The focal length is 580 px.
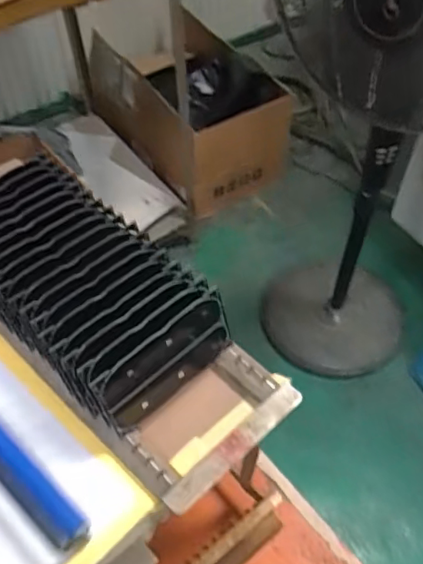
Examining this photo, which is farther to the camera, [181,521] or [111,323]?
[181,521]

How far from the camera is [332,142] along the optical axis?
214.3 centimetres

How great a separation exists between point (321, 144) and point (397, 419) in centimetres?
107.6

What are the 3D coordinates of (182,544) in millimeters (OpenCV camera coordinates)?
(-40, 361, 748)

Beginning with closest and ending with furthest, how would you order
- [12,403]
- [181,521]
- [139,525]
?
[139,525]
[12,403]
[181,521]

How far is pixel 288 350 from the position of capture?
5.232ft

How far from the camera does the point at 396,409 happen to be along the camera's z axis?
1.486m

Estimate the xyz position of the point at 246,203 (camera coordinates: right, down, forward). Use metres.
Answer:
(0.117, -0.251, 1.976)

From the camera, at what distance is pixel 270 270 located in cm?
173.3

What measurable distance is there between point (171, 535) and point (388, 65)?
2.767 ft

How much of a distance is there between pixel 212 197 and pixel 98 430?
143.8 cm

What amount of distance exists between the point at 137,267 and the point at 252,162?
4.378 feet

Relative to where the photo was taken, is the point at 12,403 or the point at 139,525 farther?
the point at 12,403

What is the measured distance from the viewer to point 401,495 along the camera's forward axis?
1.403 m

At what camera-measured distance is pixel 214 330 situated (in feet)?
2.020

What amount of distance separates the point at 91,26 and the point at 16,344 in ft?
5.071

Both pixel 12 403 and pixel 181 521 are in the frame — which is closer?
pixel 12 403

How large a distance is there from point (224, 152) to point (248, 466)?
1273 mm

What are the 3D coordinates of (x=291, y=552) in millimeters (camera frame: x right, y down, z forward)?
(107, 366, 736)

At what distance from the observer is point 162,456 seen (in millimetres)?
579

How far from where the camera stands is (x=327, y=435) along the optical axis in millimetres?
1534

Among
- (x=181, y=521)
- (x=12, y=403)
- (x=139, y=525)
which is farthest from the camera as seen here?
(x=181, y=521)

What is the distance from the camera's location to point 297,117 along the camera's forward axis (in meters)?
2.197
